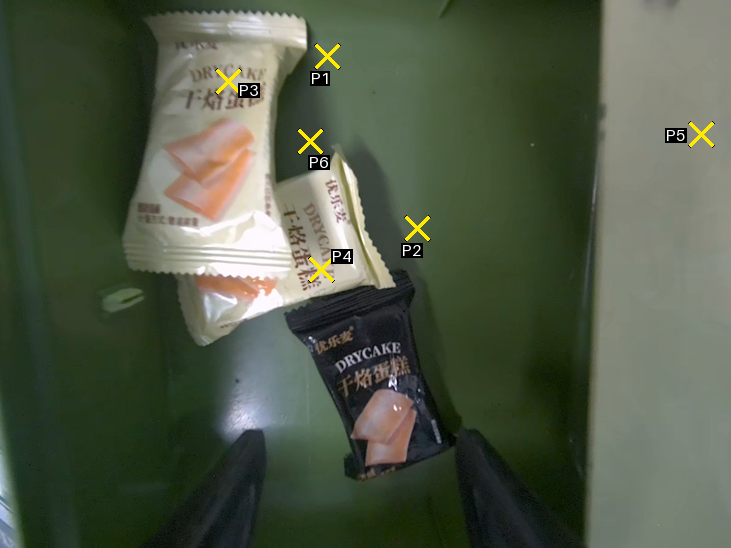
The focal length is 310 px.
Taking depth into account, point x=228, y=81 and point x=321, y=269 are 2.7 in apart.
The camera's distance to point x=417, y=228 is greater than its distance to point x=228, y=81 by 1.1 in.
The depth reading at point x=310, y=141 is 4.8 in.
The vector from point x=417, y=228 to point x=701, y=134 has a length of 3.2 in.
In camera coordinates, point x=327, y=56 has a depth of 4.7 in.
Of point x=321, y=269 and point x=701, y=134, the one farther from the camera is point x=321, y=269.
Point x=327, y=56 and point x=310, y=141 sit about 1.2 in from each other.
